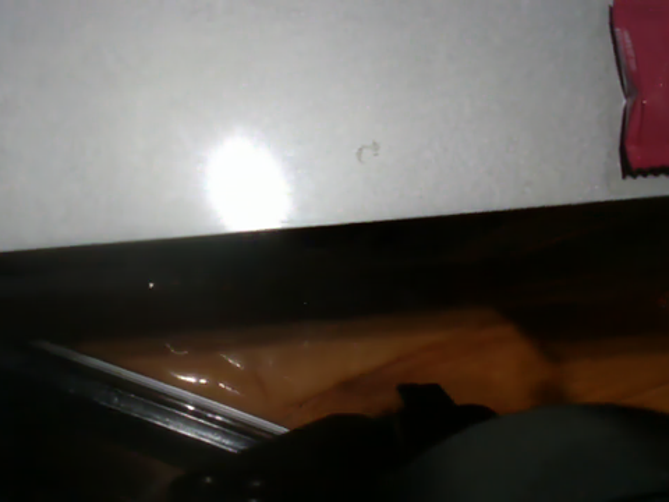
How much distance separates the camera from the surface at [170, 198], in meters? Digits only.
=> 0.166
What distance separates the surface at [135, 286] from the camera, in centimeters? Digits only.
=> 42.6
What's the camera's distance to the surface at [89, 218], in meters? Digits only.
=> 0.164
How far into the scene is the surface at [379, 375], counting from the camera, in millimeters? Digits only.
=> 431
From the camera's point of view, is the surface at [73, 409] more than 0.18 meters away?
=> yes
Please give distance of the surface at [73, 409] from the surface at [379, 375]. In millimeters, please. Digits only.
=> 197
